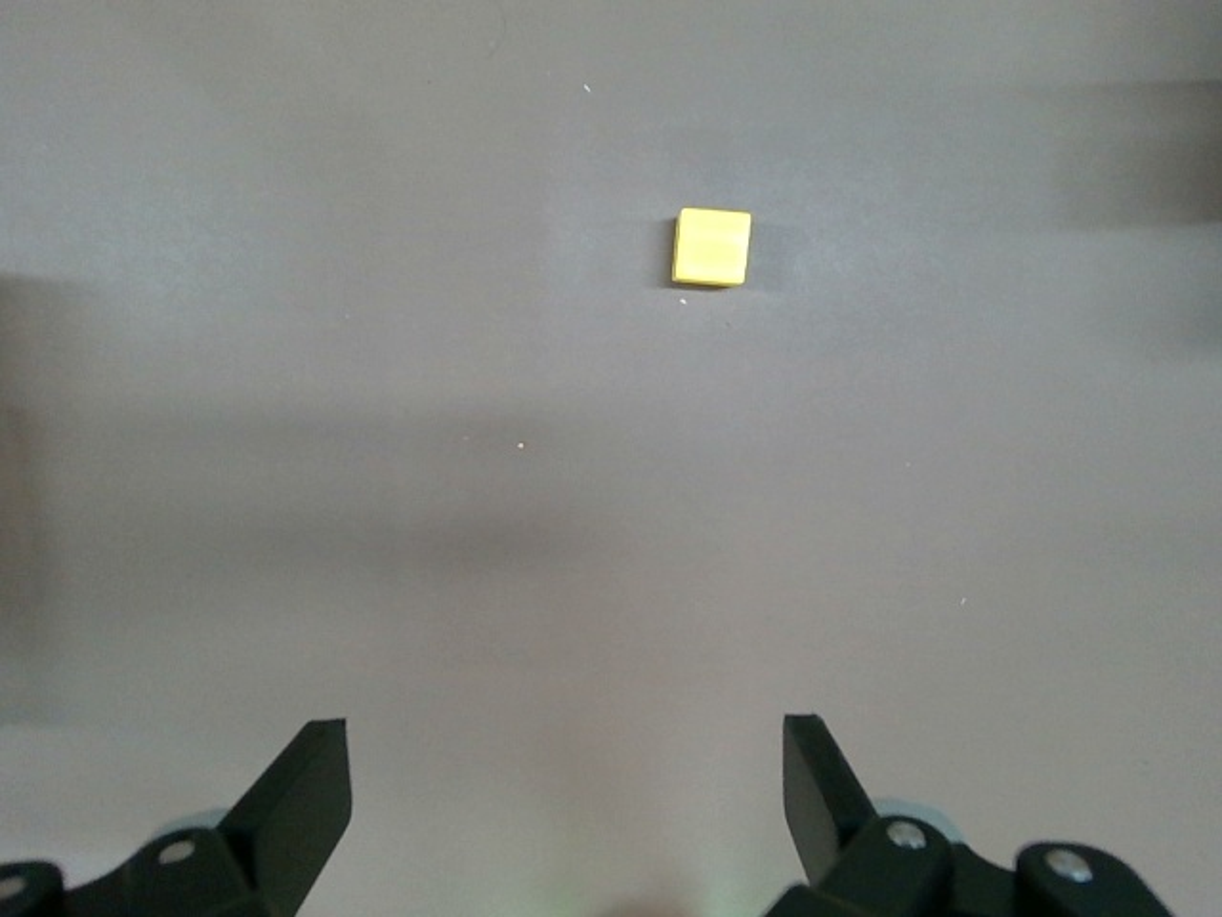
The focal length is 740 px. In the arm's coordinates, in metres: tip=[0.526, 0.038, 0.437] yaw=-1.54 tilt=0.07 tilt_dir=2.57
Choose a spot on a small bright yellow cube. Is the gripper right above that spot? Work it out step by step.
Small bright yellow cube: pixel (711, 237)
Spot straight below the gripper: (619, 440)
Offset right in the picture ~ 0.068 m
Offset up in the picture ~ 0.150 m
Picture right, in the arm's axes = (cos(yaw), sin(yaw)) = (cos(-1.54), sin(-1.54)) = (0.031, -1.000)
Picture up, in the arm's axes = (-sin(yaw), cos(yaw)) = (1.000, 0.031)
Move = offset right * picture right + offset up * picture up = 0.068 * (0.031, -1.000) + 0.150 * (1.000, 0.031) = (0.152, -0.063) m
Target = tip + move = (0.526, 0.038) + (0.152, -0.063) = (0.678, -0.025) m
Length of the move = sqrt(0.152**2 + (-0.063)**2) = 0.165 m
Lined up (within 0.02 m)? 0.165 >= 0.02, so no
